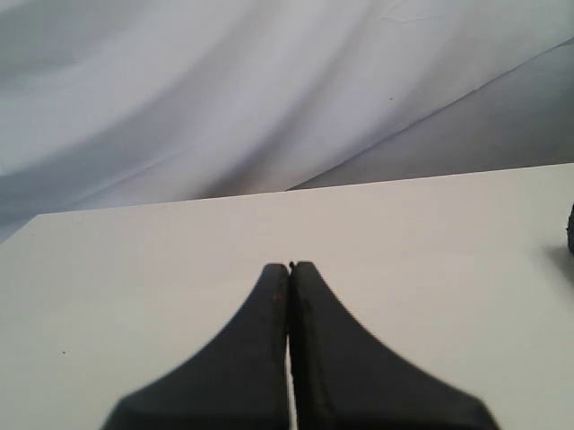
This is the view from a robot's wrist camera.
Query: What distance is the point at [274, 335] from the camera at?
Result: Roughly 3.1 inches
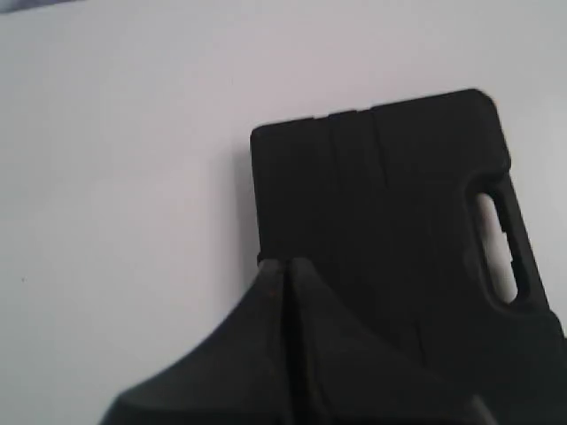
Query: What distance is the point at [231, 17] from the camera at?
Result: Roughly 19.4 inches
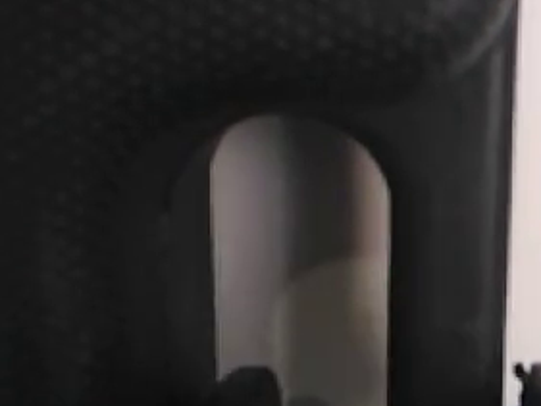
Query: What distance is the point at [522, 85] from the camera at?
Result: Roughly 5.1 inches
